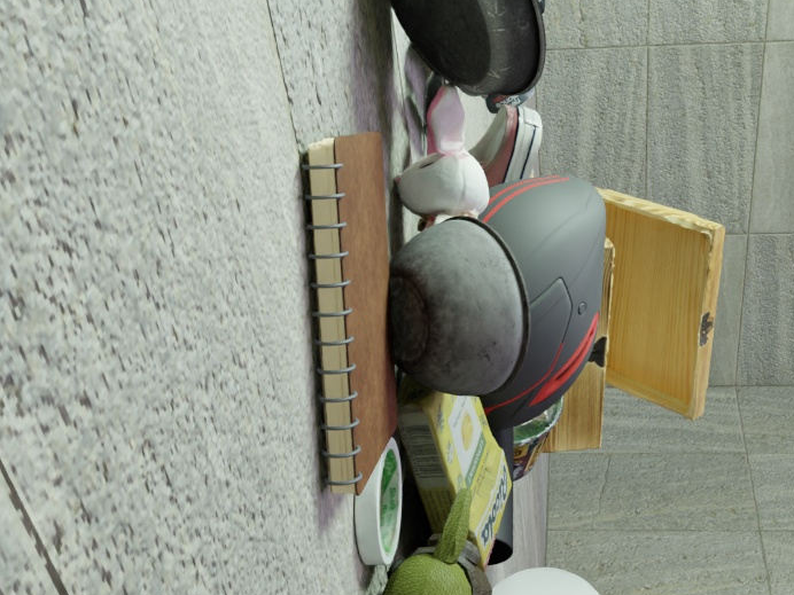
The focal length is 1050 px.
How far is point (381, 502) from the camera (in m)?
0.782
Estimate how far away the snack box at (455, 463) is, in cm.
92.2
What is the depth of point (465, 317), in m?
0.779
